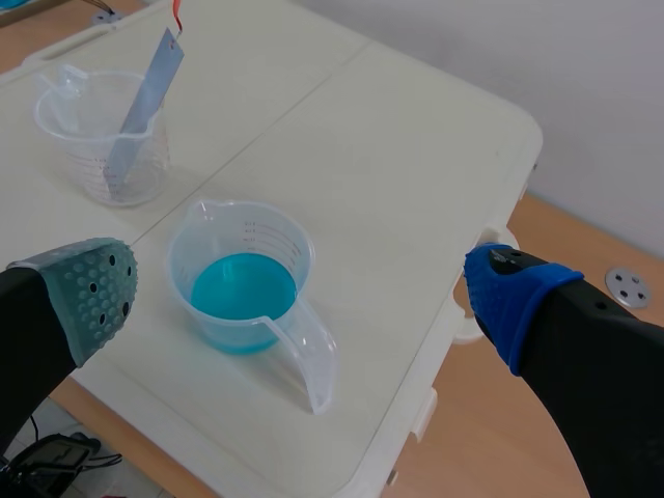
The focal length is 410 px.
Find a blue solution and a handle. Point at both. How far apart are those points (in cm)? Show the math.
Blue solution: pixel (245, 285), depth ≈ 32.6 cm
Handle: pixel (301, 329), depth ≈ 24.8 cm
Offset in the image plane ≈ 5.5 cm
Depth offset = 32.6 - 24.8 = 7.8 cm
Total distance = √(offset in the image plane² + depth offset²) = √(5.5² + 7.8²) = 9.5 cm
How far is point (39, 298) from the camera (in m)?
0.080
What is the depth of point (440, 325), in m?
0.355
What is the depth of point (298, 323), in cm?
24.9
